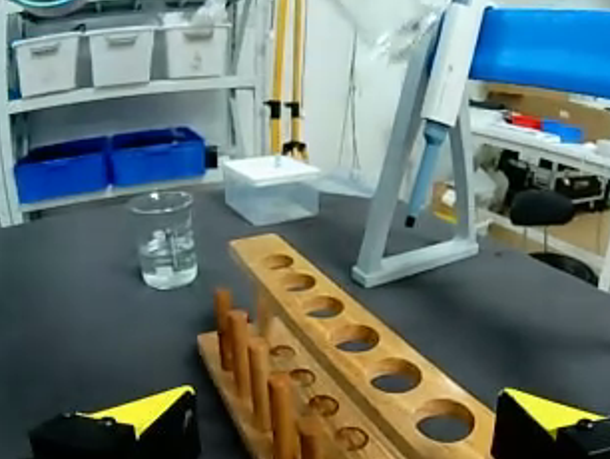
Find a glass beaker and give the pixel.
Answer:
(164, 240)

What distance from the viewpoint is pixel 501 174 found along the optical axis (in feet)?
9.76

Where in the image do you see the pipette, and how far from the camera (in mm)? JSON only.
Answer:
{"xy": [445, 80], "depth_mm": 300}

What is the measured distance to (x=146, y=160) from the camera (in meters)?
1.64

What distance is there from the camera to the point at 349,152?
277.6 centimetres

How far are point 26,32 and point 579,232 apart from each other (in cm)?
378.4

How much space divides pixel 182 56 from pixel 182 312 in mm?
1516

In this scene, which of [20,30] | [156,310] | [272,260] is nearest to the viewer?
[272,260]

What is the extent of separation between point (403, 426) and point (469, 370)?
0.17 meters

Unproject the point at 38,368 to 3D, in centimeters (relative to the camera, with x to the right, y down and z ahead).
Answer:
(-21.7, 10.6, 27.5)

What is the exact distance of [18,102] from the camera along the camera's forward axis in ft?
4.45

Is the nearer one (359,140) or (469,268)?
(469,268)

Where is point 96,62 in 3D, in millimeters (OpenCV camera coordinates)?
(-833, -654, 1423)

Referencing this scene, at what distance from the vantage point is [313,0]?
231.1cm

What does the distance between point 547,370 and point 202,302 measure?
302 mm

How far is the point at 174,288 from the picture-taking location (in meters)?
0.40

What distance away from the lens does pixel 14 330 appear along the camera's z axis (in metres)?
0.32

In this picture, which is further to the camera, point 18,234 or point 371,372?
point 18,234

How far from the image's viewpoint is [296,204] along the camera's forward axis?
1.906 feet
